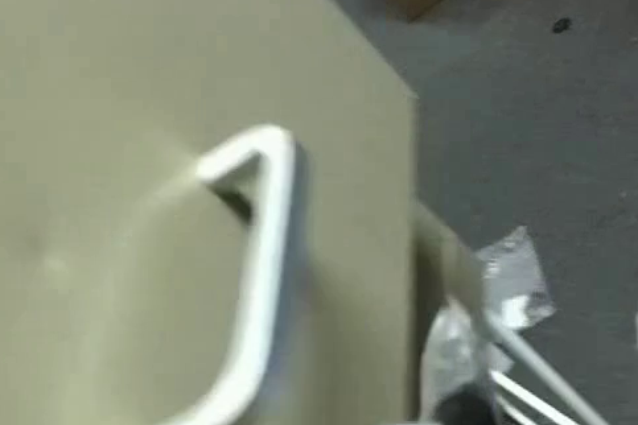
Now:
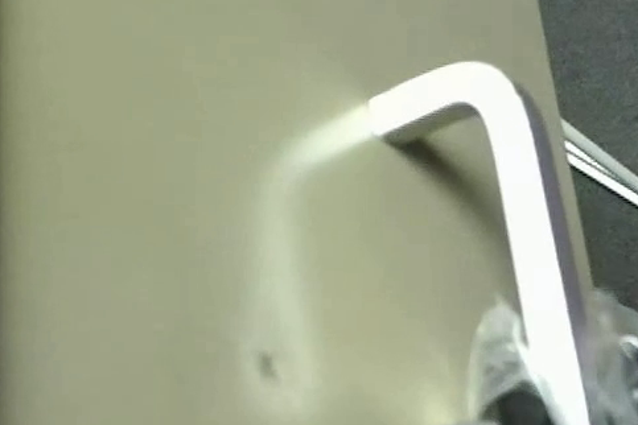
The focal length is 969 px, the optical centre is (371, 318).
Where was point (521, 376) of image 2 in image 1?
moved
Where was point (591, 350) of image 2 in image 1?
moved
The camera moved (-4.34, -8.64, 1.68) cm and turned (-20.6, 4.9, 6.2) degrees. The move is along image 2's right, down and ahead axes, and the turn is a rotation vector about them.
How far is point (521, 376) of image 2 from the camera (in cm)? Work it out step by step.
Match in image 1: it moved, so can't triangulate
Depth by eye ≈ 15.2 cm
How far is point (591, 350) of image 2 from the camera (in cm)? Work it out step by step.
Match in image 1: it moved, so can't triangulate
Depth by eye ≈ 15.8 cm
